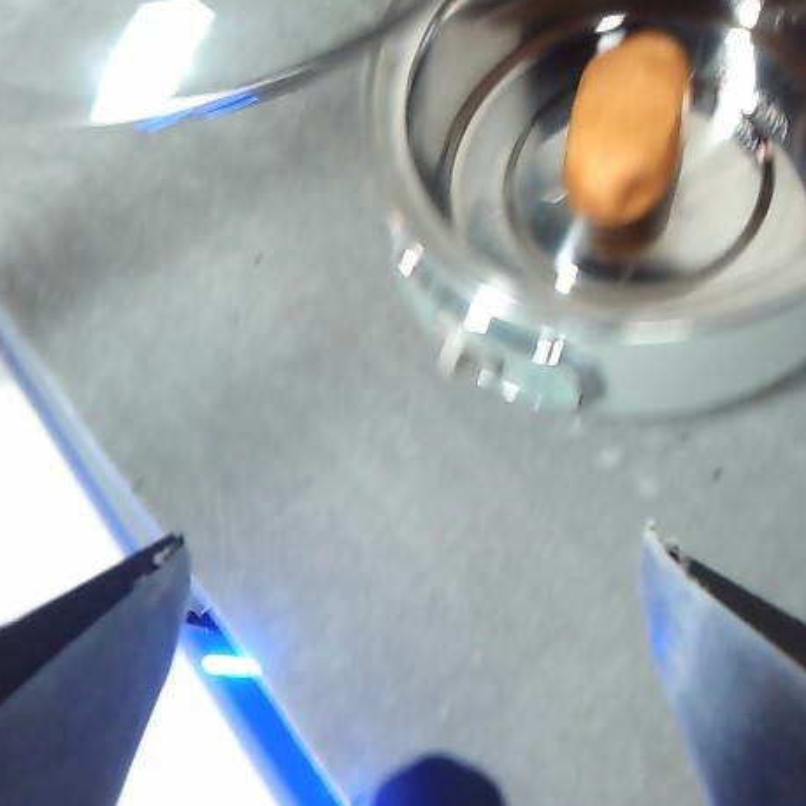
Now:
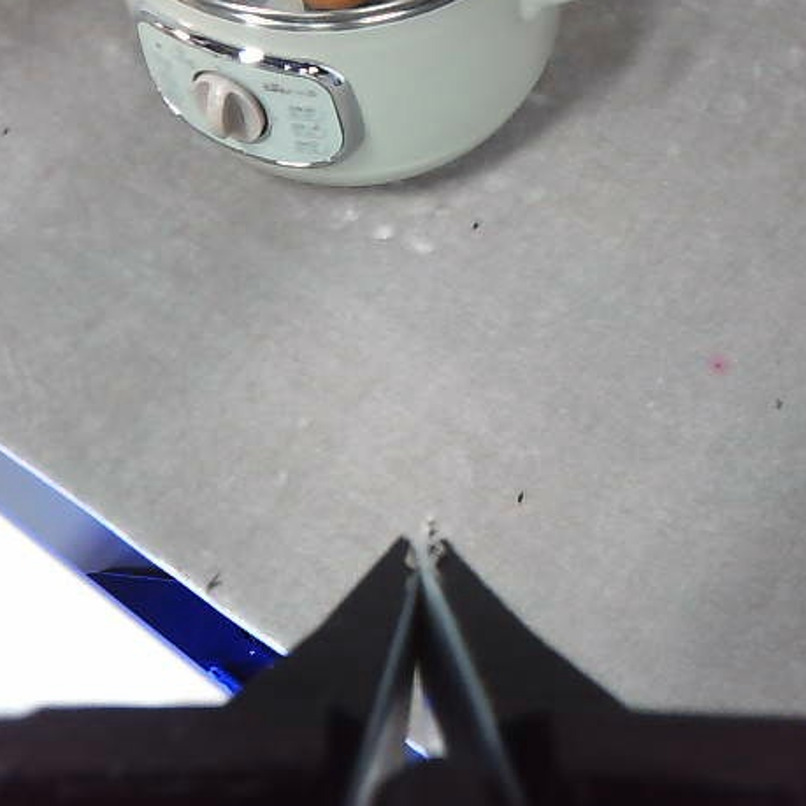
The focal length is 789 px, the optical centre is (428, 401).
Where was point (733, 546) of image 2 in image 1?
out of view
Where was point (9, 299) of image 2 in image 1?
[232, 443]
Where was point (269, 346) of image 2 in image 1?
[460, 560]
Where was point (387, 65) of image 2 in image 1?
[643, 358]
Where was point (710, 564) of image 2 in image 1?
out of view
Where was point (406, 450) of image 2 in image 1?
[577, 725]
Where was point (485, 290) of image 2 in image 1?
[709, 559]
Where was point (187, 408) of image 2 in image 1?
[368, 606]
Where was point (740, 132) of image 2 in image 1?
out of view
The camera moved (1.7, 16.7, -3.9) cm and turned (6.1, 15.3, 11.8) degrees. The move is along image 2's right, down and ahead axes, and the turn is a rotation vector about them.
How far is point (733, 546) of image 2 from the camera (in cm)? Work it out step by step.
Same point in image 1: out of view, so can't triangulate
Depth by eye ≈ 39.9 cm
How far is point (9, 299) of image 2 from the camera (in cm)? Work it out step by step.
Same point in image 1: (232, 443)
Lens distortion: small
With the camera's turn undone = (232, 443) rotated by (-6.1, -15.3, -11.8) degrees = (7, 605)
Shift in y = 605 - 299 = 306 px
Pixels from centre = 605 - 401 = 204 px
Depth = (focal length · move down - pixels from centre · move ahead) / shift = (789 · 16.7 - 204 · (-3.9)) / 306 = (13176.3 - (-795.6)) / 306 = 13971.9 / 306 = 45.7 cm
